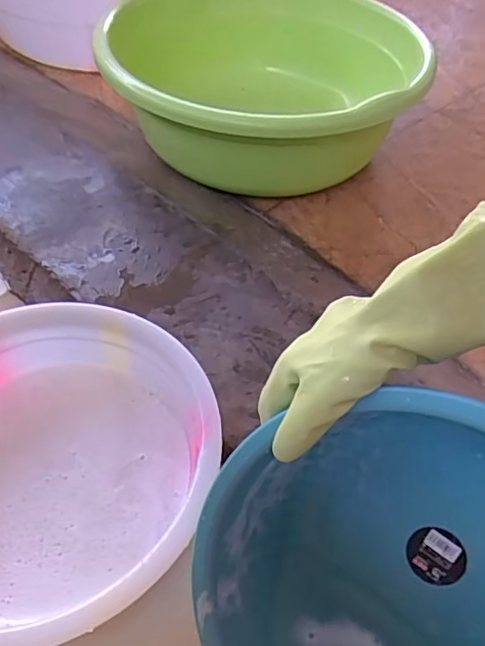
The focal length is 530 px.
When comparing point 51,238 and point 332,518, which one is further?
point 51,238

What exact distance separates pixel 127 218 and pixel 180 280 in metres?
0.17

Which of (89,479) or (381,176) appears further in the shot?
(381,176)

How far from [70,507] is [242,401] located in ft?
0.72

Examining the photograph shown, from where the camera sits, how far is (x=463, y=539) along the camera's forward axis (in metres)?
0.45

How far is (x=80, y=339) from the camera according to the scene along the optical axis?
626 mm

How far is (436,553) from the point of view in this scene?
1.522ft

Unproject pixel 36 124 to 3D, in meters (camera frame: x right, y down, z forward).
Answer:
(-0.394, -0.380, 1.075)

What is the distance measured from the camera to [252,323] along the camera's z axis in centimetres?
72.1

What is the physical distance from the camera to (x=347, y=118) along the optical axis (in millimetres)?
804

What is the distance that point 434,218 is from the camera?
3.286 ft

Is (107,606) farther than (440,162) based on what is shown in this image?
No

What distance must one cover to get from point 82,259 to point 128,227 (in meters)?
0.09

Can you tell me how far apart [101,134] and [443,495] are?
938 millimetres

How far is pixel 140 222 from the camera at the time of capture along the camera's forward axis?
854 mm

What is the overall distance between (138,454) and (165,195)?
1.615 feet

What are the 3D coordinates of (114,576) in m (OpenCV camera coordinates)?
(-0.121, 0.240, 0.503)

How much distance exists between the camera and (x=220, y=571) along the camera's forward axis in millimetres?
444

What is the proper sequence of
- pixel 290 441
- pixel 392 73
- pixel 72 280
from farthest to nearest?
pixel 392 73, pixel 72 280, pixel 290 441

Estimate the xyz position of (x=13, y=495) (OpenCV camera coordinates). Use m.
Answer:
(-0.235, 0.179, 0.557)

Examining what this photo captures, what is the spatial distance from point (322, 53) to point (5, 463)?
0.99 metres

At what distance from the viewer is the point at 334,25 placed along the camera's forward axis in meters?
1.10

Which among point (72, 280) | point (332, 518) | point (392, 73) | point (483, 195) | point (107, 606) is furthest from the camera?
point (392, 73)
